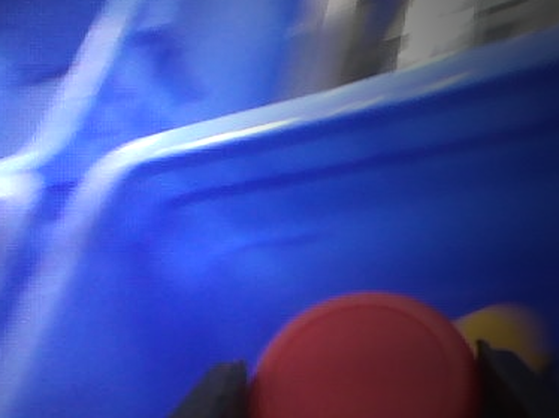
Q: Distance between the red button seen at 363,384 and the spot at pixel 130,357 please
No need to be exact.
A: about 0.25 metres
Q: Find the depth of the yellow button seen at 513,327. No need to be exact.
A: about 0.30 metres
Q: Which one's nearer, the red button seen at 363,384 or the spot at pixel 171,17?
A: the red button seen at 363,384
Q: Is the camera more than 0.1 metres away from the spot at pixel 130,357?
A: yes
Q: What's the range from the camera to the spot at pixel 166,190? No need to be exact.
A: about 0.35 metres
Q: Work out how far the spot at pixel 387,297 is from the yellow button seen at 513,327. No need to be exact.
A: about 0.20 metres
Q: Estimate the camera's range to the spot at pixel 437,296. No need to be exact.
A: about 0.35 metres
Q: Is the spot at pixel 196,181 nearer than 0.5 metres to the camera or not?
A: yes
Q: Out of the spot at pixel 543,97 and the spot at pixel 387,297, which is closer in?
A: the spot at pixel 387,297
